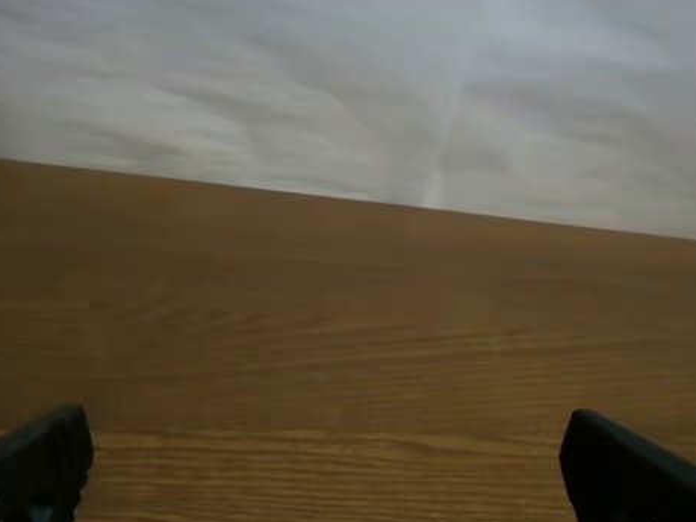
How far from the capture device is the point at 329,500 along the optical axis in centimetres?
27.7

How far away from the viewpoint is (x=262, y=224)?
548 millimetres

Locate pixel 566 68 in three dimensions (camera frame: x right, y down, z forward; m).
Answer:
(0.268, -0.236, 0.614)

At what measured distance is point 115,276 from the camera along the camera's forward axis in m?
0.411

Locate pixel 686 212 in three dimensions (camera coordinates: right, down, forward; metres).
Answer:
(0.510, -0.073, 0.766)

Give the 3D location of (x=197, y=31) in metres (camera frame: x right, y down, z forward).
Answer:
(-0.165, -0.251, 0.523)

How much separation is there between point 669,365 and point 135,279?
0.494 m

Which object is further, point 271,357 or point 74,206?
point 74,206

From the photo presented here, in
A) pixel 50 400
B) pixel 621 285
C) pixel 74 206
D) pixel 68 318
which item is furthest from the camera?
pixel 621 285

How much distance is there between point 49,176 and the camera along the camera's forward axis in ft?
1.774

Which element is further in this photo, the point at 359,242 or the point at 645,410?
the point at 359,242

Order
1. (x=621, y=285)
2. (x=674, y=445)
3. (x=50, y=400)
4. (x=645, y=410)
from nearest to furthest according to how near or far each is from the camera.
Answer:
(x=50, y=400), (x=674, y=445), (x=645, y=410), (x=621, y=285)

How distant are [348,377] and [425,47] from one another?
0.403 meters

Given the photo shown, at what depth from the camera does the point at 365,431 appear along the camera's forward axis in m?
0.325

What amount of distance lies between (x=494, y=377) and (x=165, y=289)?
11.05 inches

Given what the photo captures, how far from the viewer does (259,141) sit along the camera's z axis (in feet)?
1.966

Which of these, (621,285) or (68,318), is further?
(621,285)

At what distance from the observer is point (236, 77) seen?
1.823 feet

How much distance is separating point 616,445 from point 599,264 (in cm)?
62.5

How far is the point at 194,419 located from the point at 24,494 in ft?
0.779

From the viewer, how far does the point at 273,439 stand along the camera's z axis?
0.998 ft

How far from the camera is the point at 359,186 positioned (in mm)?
653

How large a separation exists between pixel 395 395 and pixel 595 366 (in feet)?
0.664
